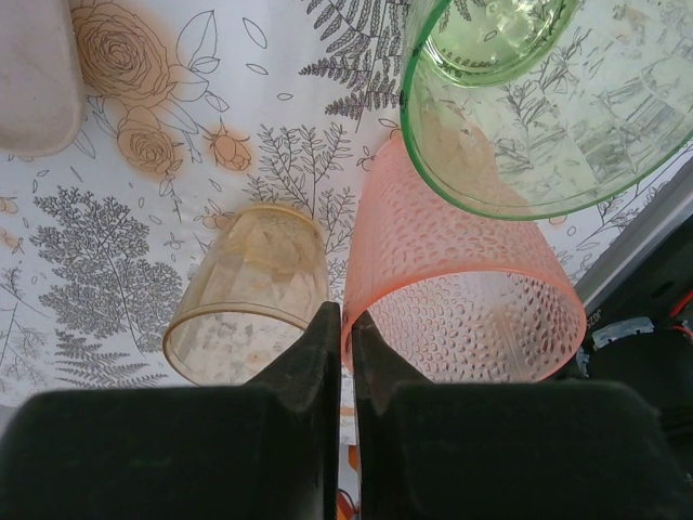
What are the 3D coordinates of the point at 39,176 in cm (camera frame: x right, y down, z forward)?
(-15.3, -4.3, 21.2)

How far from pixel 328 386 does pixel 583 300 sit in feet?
0.81

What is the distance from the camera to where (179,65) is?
0.17 metres

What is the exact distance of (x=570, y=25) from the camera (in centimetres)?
15.7

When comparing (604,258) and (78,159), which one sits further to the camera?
(604,258)

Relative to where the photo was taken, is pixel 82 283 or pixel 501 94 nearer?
pixel 501 94

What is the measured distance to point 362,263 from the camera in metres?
0.14

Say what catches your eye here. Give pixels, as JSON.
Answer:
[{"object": "pink glass", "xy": [455, 282]}, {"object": "amber glass", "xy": [247, 293]}, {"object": "green glass", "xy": [541, 108]}]

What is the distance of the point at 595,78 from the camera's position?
16.9 cm

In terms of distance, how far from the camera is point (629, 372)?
0.837ft

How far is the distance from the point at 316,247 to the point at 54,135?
0.420ft

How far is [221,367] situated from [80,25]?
6.13 inches

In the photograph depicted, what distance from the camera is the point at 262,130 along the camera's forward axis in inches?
7.51

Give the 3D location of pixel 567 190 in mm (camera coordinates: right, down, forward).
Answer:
(70, -22, 131)

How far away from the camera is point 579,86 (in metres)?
0.17

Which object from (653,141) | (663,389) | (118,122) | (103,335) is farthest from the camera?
(103,335)

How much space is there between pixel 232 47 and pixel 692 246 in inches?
9.61

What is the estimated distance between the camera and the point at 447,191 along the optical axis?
0.415ft
